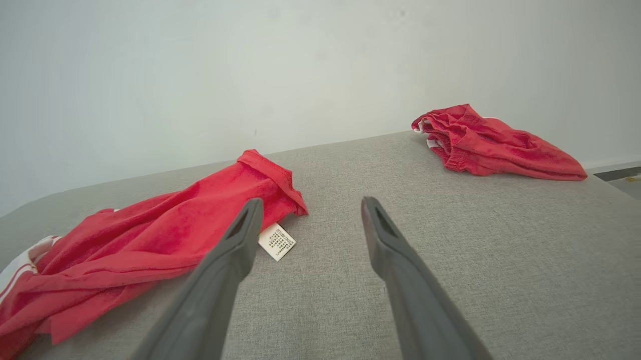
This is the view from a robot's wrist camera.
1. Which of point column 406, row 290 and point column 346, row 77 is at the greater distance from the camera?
point column 346, row 77
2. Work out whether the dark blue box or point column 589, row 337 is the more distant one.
dark blue box not found
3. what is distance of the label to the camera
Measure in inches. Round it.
9
